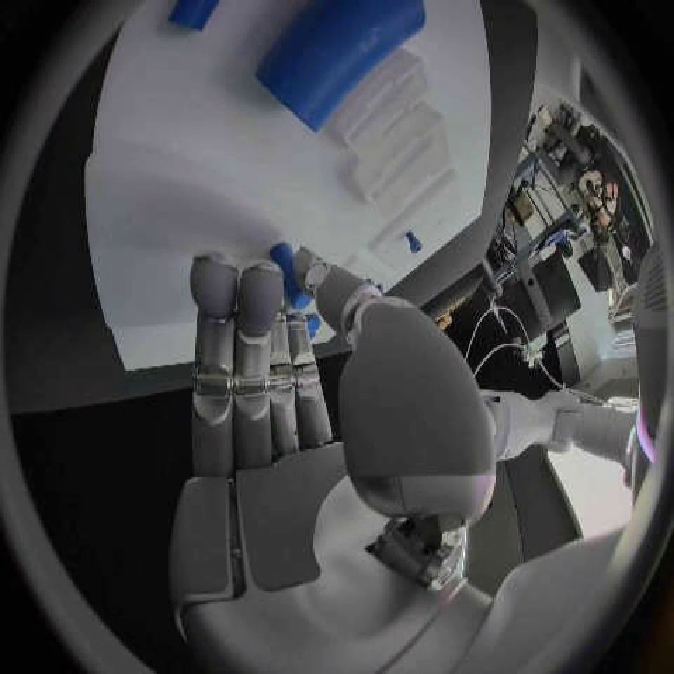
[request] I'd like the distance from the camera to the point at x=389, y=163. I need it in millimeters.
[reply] approx. 112 mm
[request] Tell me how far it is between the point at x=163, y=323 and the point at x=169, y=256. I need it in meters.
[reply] approx. 0.076 m
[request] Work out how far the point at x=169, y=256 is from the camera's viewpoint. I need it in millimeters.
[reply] approx. 95 mm
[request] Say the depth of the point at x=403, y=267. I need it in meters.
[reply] approx. 0.286 m
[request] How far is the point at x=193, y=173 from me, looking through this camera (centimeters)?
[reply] approx. 6.8 cm
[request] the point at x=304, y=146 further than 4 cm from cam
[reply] yes
